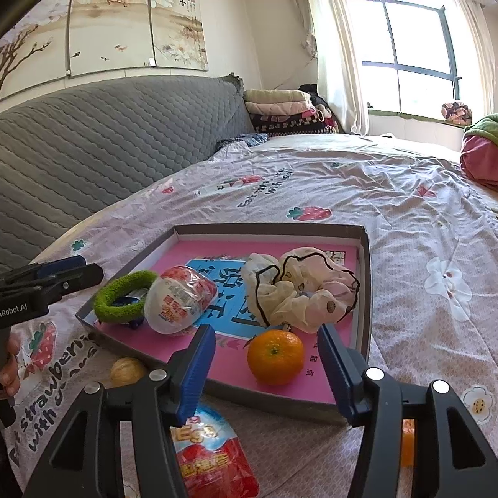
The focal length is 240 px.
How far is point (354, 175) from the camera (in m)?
0.54
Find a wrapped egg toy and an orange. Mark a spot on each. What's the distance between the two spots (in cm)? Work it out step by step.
Wrapped egg toy: pixel (181, 301), depth: about 19.4 cm
Orange: pixel (275, 357), depth: about 14.4 cm
Gap across the image: about 8.6 cm
Depth gap = 19.4 - 14.4 = 5.0 cm
Total distance = sqrt(gap across the image^2 + depth gap^2) = sqrt(8.6^2 + 5.0^2) = 9.9 cm
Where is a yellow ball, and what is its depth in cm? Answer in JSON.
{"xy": [128, 371], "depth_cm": 15.6}
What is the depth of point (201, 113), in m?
1.13
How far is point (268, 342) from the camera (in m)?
0.15
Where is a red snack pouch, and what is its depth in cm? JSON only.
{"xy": [209, 456], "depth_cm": 8.5}
